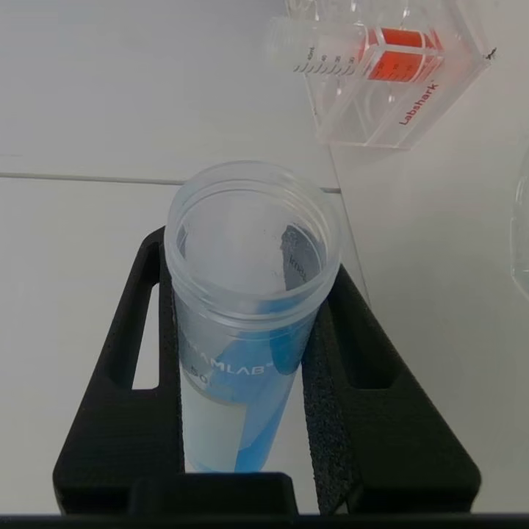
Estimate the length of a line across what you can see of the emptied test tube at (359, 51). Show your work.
Real size ~ 10.8 cm
Edges: (266, 42), (442, 60)
Apparent size = sqrt((442 - 266)**2 + (60 - 42)**2) = 177 px
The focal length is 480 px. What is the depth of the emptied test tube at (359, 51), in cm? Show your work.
Depth = focal length * real size / apparent size = 480 * 10.8 / 177 = 29.3 cm
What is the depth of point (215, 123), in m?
0.465
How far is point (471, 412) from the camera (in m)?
0.312
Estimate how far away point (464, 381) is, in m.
0.319
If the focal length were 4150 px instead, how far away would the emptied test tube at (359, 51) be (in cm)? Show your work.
Depth = focal length * real size / apparent size = 4150 * 10.8 / 177 = 253.2 cm
